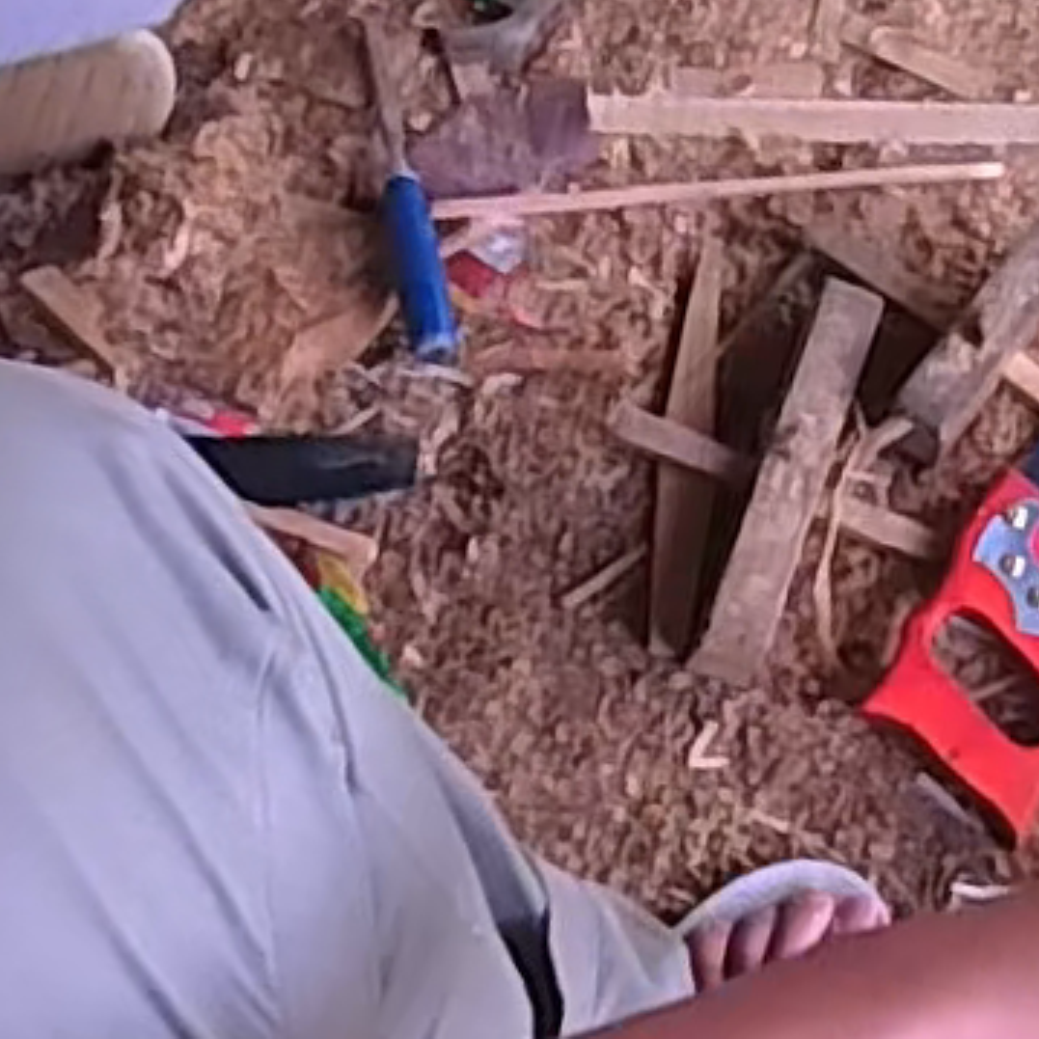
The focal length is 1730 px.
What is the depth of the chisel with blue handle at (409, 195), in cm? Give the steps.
Edges: (365, 21), (440, 366)
Actual size ≈ 18.3 cm
Size in pixels = sqrt((440 - 365)^2 + (366 - 21)^2) = 353 px
Distance = focal length * actual size / size in pixels = 1730 * 18.3 / 353 = 89.7 cm
